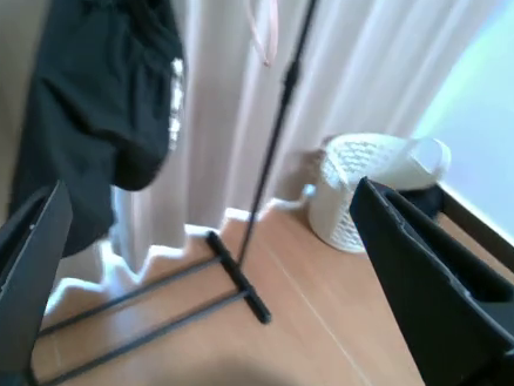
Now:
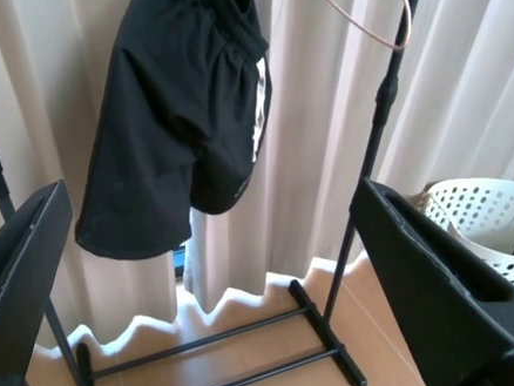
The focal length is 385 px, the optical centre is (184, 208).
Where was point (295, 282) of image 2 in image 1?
[211, 232]
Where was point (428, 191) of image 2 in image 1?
[327, 146]
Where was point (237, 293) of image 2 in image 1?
[160, 249]
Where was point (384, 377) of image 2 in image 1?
[285, 310]
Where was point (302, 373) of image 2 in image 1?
[218, 314]
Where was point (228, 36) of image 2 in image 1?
[145, 42]
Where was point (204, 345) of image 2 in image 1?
[131, 298]
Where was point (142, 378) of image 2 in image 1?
[74, 335]
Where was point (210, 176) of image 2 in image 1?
[131, 160]
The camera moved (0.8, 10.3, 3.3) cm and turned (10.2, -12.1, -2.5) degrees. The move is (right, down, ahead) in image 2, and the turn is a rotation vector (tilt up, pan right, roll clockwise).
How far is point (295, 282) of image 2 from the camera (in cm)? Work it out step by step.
In image 1: (211, 232)
Lens distortion: small
With the camera's turn undone = (211, 232) rotated by (-10.2, 12.1, 2.5) degrees = (295, 308)
Disparity in y = 308 - 282 = 26 px
Pixels from centre = 308 - 208 = 100 px
Depth = (focal length * move down - pixels from centre * move ahead) / disparity = (385 * 10.3 - 100 * 3.3) / 26 = (3965.5 - 330) / 26 = 3635.5 / 26 = 139.8 cm
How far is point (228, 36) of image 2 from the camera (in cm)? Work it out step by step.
In image 1: (145, 42)
Lens distortion: small
With the camera's turn undone = (145, 42) rotated by (-10.2, 12.1, 2.5) degrees = (232, 118)
Disparity in y = 118 - 36 = 82 px
Pixels from centre = 118 - 208 = -90 px
Depth = (focal length * move down - pixels from centre * move ahead) / disparity = (385 * 10.3 - (-90) * 3.3) / 82 = (3965.5 - (-297)) / 82 = 4262.5 / 82 = 52.0 cm
